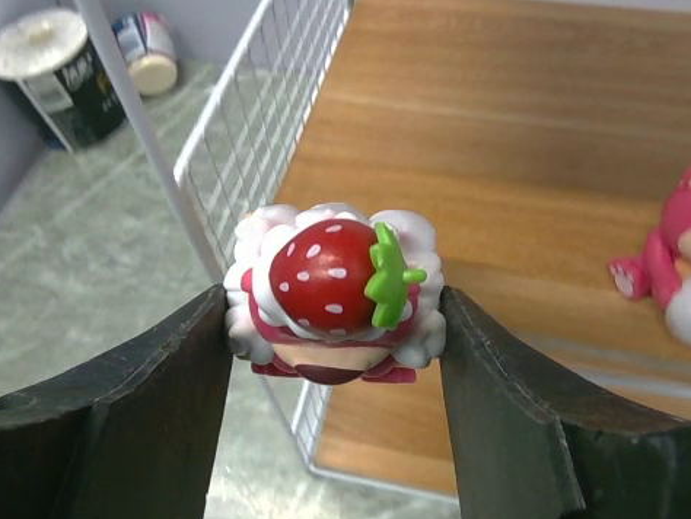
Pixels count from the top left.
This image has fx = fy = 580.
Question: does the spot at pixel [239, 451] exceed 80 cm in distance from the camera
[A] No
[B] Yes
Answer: A

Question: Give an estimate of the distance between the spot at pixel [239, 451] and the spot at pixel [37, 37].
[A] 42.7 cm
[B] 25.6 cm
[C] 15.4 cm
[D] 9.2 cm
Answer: A

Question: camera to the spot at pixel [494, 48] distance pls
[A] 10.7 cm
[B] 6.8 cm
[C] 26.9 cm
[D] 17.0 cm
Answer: C

